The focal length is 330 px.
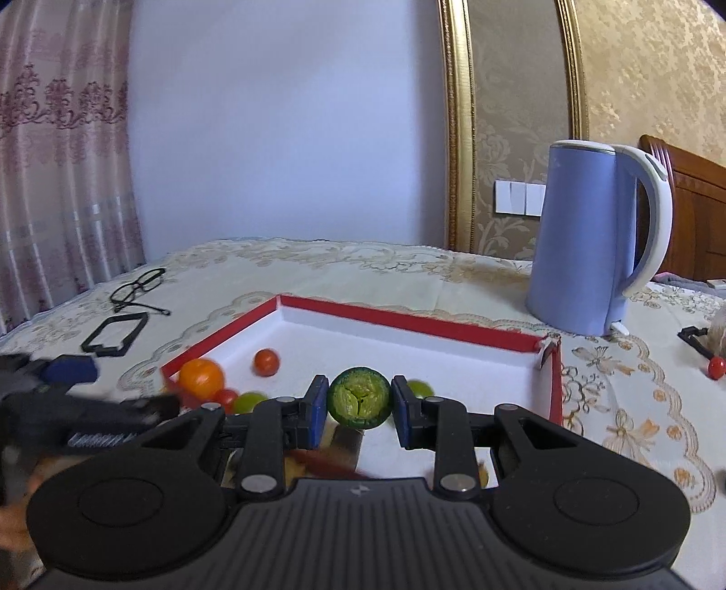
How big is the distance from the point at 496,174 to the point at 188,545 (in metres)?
0.97

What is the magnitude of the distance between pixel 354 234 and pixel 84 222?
3.501ft

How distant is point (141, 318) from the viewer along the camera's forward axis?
453 millimetres

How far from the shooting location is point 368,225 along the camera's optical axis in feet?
3.46

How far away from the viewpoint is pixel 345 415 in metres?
0.12

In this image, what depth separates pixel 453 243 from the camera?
3.024 ft

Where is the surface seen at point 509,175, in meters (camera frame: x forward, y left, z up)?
(0.824, -0.416, 0.349)

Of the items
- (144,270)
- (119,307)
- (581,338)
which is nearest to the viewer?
(581,338)

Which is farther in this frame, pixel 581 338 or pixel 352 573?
pixel 581 338

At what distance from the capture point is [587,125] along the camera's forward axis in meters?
0.70

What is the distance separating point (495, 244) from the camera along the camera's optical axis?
905 mm

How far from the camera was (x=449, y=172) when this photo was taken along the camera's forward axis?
0.85m

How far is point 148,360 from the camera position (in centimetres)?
34.7

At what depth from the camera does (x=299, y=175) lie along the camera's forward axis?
1.03 meters

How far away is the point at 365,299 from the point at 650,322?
44.2cm

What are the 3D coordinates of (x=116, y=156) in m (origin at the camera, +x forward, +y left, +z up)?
(1.063, 1.015, 0.614)

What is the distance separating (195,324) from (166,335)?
4.5cm

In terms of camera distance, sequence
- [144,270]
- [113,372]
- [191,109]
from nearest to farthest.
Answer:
[113,372]
[144,270]
[191,109]

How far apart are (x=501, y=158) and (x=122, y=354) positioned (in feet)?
3.11

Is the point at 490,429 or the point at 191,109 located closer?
the point at 490,429

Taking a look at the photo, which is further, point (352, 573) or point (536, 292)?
point (536, 292)

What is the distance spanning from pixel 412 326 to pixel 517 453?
290 millimetres

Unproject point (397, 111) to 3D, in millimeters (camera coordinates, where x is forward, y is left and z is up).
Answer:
(899, -117, 573)
